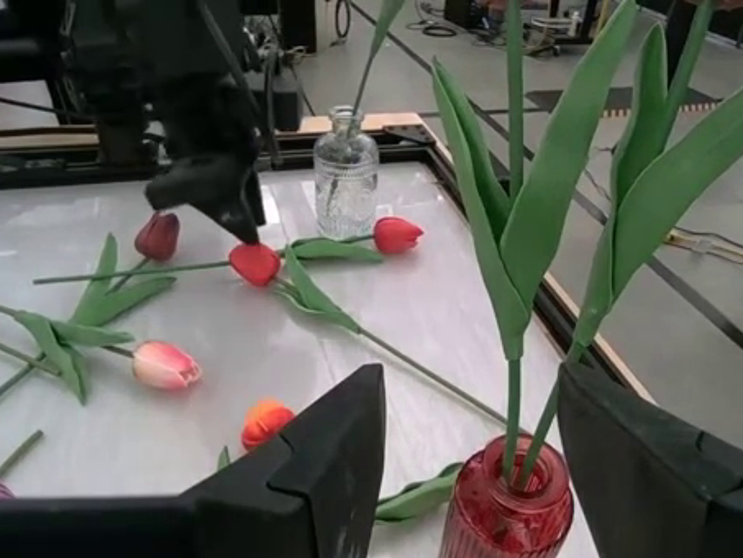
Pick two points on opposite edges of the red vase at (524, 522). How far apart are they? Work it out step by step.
True size ≈ 4.7 cm
Endpoints: (451, 505), (568, 532)
Size in pixels = sqrt((568 - 451)^2 + (532 - 505)^2) = 120 px
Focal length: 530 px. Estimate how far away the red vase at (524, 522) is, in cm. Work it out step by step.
Distance = focal length * true size / size in pixels = 530 * 4.7 / 120 = 20.8 cm
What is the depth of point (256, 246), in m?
0.476
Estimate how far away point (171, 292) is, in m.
0.471
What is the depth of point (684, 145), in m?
0.150
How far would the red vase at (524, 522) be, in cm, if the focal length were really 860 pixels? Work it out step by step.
Distance = focal length * true size / size in pixels = 860 * 4.7 / 120 = 33.7 cm
